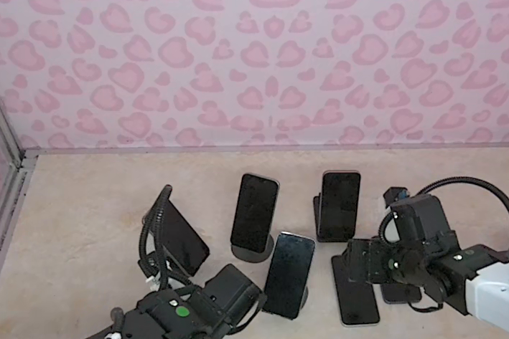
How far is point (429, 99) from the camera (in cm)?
116.8
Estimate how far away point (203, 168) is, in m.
1.199
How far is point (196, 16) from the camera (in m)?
1.016
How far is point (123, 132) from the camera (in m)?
1.226
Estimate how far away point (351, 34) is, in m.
1.046
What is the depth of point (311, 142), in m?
1.254
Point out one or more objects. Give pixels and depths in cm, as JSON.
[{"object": "blue phone", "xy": [352, 270], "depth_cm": 81.9}, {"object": "round stand", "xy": [246, 254], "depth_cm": 104.4}, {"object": "back middle green phone", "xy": [256, 197], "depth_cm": 96.8}, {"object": "centre green phone on stand", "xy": [291, 262], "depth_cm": 94.0}]
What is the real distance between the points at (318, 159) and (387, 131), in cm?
17.7
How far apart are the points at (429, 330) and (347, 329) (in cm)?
14.6
